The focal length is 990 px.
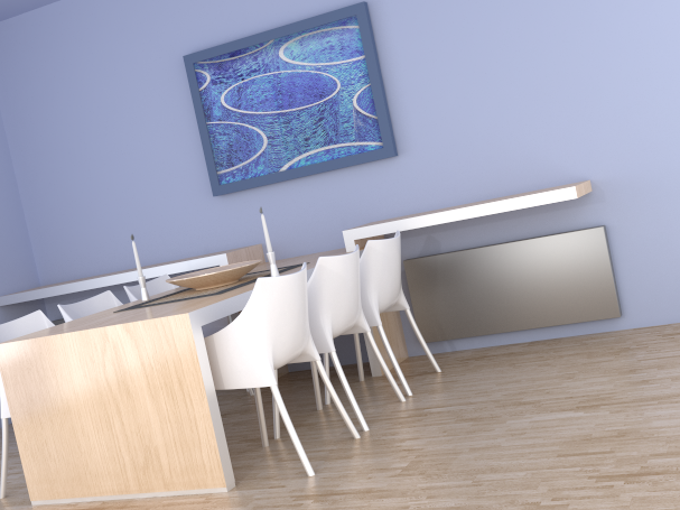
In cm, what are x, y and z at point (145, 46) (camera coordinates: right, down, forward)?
(-126, -135, 642)

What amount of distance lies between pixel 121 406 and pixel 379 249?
1.60 metres

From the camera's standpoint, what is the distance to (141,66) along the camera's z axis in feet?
21.2

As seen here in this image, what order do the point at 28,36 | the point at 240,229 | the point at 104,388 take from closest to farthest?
the point at 104,388 < the point at 240,229 < the point at 28,36

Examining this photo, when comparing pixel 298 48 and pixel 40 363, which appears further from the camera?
pixel 298 48

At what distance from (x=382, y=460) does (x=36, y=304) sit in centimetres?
389

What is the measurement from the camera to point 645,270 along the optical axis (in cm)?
540

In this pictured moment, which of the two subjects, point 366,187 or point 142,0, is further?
point 142,0

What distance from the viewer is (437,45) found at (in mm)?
5675

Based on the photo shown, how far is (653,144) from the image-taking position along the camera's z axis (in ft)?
17.4

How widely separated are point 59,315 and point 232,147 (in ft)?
6.22

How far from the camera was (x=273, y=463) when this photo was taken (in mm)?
4142

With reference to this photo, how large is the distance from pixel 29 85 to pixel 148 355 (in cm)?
360

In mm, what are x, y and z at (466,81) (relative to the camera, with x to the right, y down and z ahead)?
(711, -977, 5638)

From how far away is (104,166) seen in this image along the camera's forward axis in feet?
21.9

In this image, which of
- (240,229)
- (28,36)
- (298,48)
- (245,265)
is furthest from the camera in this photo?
(28,36)

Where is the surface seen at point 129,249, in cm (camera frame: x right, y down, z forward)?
(-143, -4, 669)

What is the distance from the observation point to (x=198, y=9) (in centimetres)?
623

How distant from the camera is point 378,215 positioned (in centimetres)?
596

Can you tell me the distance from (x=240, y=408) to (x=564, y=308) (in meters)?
1.87

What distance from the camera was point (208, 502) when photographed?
3.75 meters

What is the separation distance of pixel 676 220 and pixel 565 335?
0.87 m

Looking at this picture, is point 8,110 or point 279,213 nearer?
point 279,213
